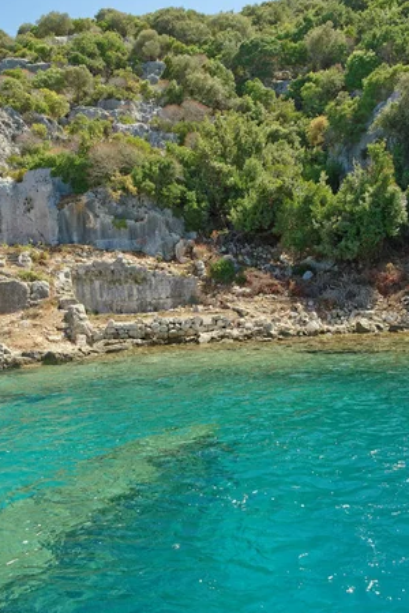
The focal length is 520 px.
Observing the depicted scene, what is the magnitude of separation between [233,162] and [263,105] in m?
18.5

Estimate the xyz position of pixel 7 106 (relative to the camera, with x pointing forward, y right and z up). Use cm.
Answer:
(4158, -1493, 1510)

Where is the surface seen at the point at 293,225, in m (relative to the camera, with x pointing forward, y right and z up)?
(28.58, 4.86, 4.37)

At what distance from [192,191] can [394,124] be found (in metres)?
13.4

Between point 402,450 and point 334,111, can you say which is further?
point 334,111

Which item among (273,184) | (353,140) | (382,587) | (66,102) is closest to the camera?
(382,587)

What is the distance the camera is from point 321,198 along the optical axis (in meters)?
28.1

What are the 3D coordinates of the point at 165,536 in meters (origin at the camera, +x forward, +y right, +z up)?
(6.81, -0.52, -3.07)

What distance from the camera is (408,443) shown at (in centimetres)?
950

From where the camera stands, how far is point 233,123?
35.7m

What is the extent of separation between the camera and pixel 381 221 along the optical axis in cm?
2639

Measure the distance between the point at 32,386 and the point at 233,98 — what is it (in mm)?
42016

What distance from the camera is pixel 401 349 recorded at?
18.4 metres

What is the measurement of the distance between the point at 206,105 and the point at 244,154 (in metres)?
18.0

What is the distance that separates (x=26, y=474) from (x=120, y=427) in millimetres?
2883

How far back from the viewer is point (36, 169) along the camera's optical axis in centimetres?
3368

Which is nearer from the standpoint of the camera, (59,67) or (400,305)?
(400,305)

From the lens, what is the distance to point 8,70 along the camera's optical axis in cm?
5019

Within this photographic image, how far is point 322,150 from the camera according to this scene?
1545 inches

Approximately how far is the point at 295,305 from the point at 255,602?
21.0m

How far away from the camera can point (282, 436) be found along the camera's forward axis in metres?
10.5

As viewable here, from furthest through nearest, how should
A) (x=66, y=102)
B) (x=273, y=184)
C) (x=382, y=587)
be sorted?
(x=66, y=102) > (x=273, y=184) > (x=382, y=587)

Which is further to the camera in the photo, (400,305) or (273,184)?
(273,184)
